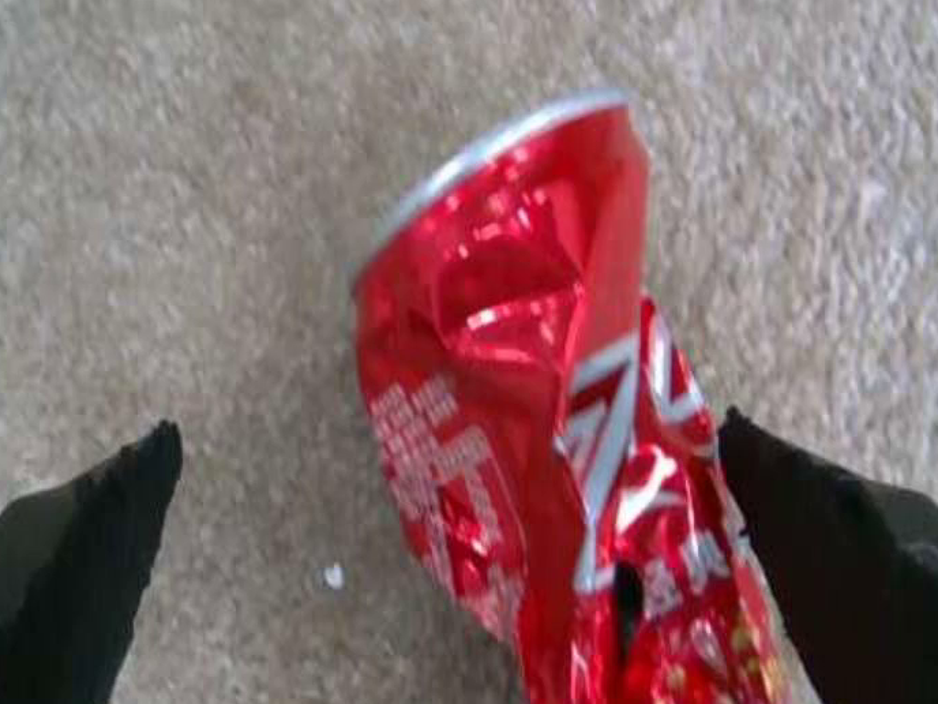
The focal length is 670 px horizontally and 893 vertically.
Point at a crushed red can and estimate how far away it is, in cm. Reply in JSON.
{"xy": [543, 422], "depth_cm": 9.7}
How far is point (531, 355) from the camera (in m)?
0.10
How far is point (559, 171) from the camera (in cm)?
9.5
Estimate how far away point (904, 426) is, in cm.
15.4
